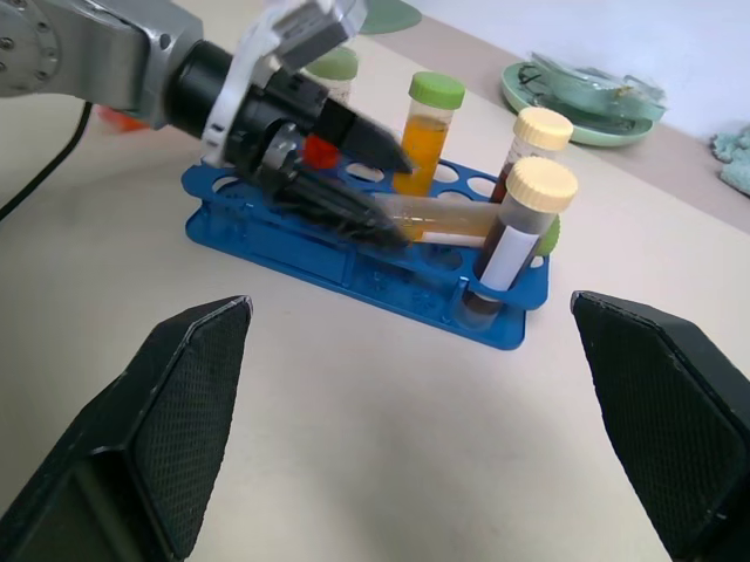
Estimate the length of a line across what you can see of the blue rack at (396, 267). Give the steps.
Actual span ≈ 23.5 cm
Opposite edges: (197, 211), (537, 307)
Apparent span = √((537 − 197)² + (307 − 211)²) = 353 px
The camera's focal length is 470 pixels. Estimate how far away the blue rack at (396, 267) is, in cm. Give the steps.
Depth = focal length × actual span ÷ apparent span = 470 × 23.5 ÷ 353 = 31.3 cm
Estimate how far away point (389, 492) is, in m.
0.226
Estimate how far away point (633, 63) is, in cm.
61.8
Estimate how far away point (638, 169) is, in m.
0.525
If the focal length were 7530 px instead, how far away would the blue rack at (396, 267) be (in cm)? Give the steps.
Depth = focal length × actual span ÷ apparent span = 7530 × 23.5 ÷ 353 = 501.3 cm
